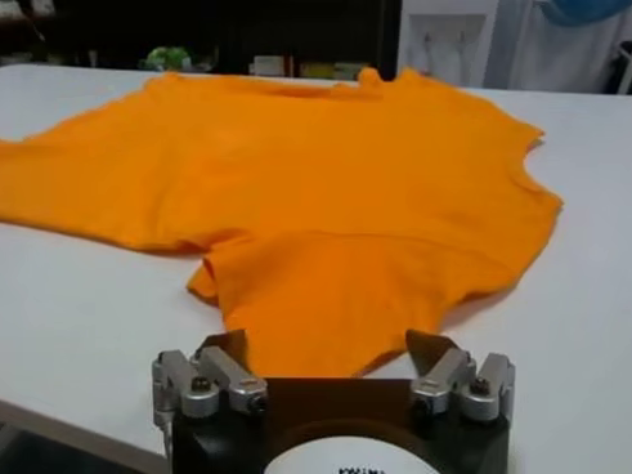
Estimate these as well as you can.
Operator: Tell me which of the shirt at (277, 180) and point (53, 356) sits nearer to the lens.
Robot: Point (53, 356) is closer to the camera.
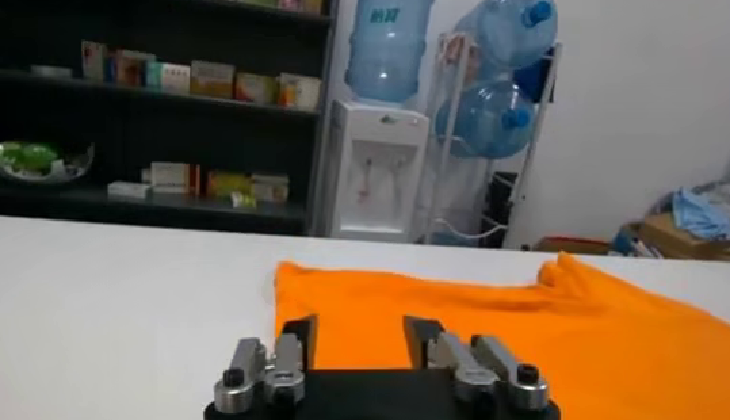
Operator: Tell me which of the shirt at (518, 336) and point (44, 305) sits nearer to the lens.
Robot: Point (44, 305) is closer to the camera.
